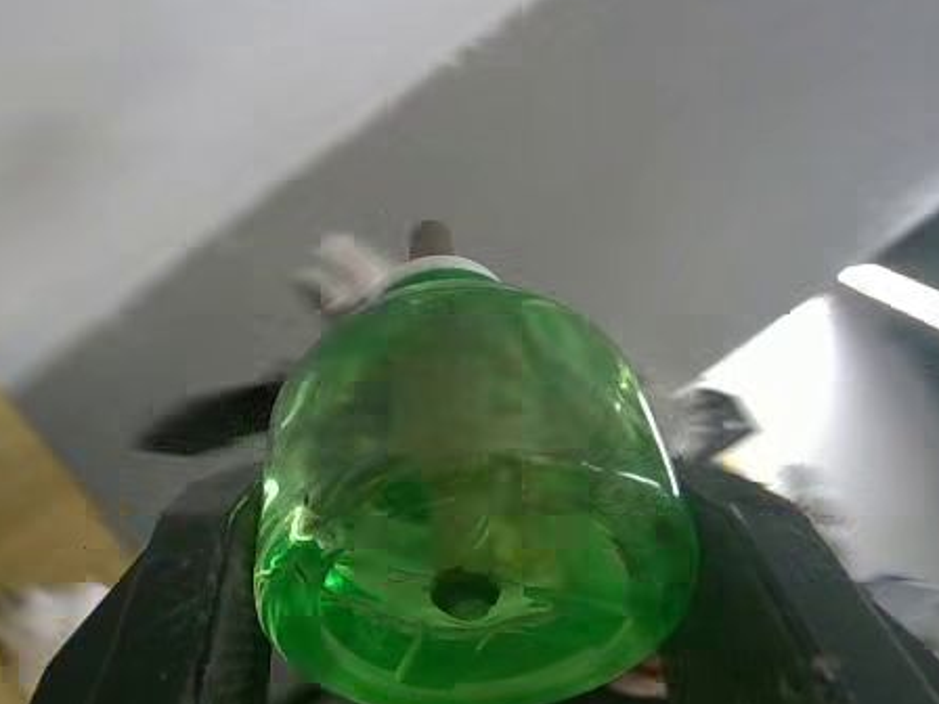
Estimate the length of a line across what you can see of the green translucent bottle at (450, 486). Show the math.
Actual size ~ 3.8 cm
Opposite edges: (265, 486), (675, 486)
Size in pixels = 675 - 265 = 410 px
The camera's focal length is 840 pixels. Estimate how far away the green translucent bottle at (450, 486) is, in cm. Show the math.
Distance = focal length * actual size / size in pixels = 840 * 3.8 / 410 = 7.8 cm
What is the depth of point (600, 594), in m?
0.078
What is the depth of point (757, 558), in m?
0.069
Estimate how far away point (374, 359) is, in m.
0.086
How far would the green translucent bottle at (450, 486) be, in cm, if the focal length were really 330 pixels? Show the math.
Distance = focal length * actual size / size in pixels = 330 * 3.8 / 410 = 3.1 cm
